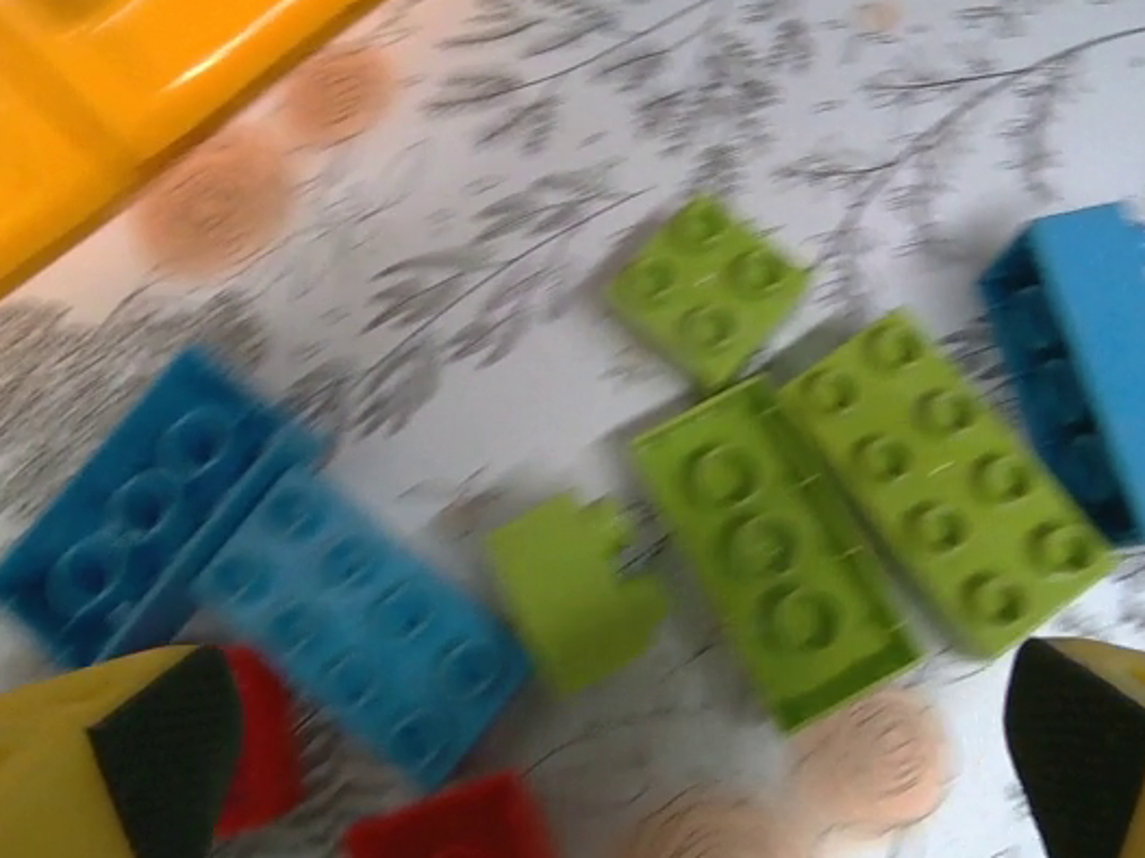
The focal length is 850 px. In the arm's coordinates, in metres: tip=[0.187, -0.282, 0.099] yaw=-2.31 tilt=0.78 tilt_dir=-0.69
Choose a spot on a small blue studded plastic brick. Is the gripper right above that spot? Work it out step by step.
Small blue studded plastic brick: pixel (374, 637)
Where the gripper would land: (634, 673)
Offset right in the picture ~ -0.050 m
Offset up in the picture ~ 0.007 m
Picture right, in the arm's axes = (cos(yaw), sin(yaw)) = (cos(-2.31), sin(-2.31)) = (-0.674, -0.739)
Picture up, in the arm's axes = (-sin(yaw), cos(yaw)) = (0.739, -0.674)
Move = offset right * picture right + offset up * picture up = -0.050 * (-0.674, -0.739) + 0.007 * (0.739, -0.674) = (0.039, 0.032) m
New position = tip + move = (0.187, -0.282) + (0.039, 0.032) = (0.226, -0.250) m
Length of the move = sqrt(0.039**2 + 0.032**2) = 0.050 m
Lined up (within 0.02 m)? 0.050 >= 0.02, so no
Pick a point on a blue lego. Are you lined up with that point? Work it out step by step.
Blue lego: pixel (1124, 424)
Where the gripper would land: (634, 673)
Offset right in the picture ~ 0.090 m
Offset up in the picture ~ 0.041 m
Picture right, in the arm's axes = (cos(yaw), sin(yaw)) = (cos(-2.31), sin(-2.31)) = (-0.674, -0.739)
Picture up, in the arm's axes = (-sin(yaw), cos(yaw)) = (0.739, -0.674)
Move = offset right * picture right + offset up * picture up = 0.090 * (-0.674, -0.739) + 0.041 * (0.739, -0.674) = (-0.030, -0.094) m
New position = tip + move = (0.187, -0.282) + (-0.030, -0.094) = (0.157, -0.376) m
Length of the move = sqrt((-0.030)**2 + (-0.094)**2) = 0.099 m
Lined up (within 0.02 m)? 0.099 >= 0.02, so no
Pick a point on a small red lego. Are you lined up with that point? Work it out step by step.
Small red lego: pixel (263, 789)
Where the gripper would land: (634, 673)
Offset right in the picture ~ -0.069 m
Offset up in the picture ~ -0.019 m
Picture right, in the arm's axes = (cos(yaw), sin(yaw)) = (cos(-2.31), sin(-2.31)) = (-0.674, -0.739)
Picture up, in the arm's axes = (-sin(yaw), cos(yaw)) = (0.739, -0.674)
Move = offset right * picture right + offset up * picture up = -0.069 * (-0.674, -0.739) + (-0.019) * (0.739, -0.674) = (0.032, 0.064) m
New position = tip + move = (0.187, -0.282) + (0.032, 0.064) = (0.219, -0.218) m
Length of the move = sqrt(0.032**2 + 0.064**2) = 0.072 m
Lined up (within 0.02 m)? 0.072 >= 0.02, so no
